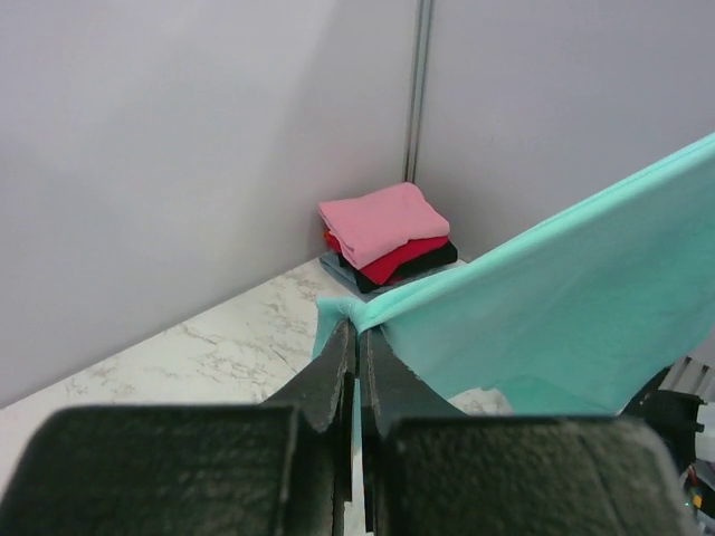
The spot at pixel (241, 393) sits 76 centimeters from the camera.
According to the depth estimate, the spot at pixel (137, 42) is 62 centimeters from the camera.
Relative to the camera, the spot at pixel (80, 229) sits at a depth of 68 centimeters.
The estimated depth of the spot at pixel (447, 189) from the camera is 113 centimeters.
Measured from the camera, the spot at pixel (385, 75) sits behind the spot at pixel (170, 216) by 20 centimeters.
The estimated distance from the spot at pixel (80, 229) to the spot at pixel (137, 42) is 30 centimeters.
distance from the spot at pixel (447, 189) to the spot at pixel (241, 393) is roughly 70 centimeters
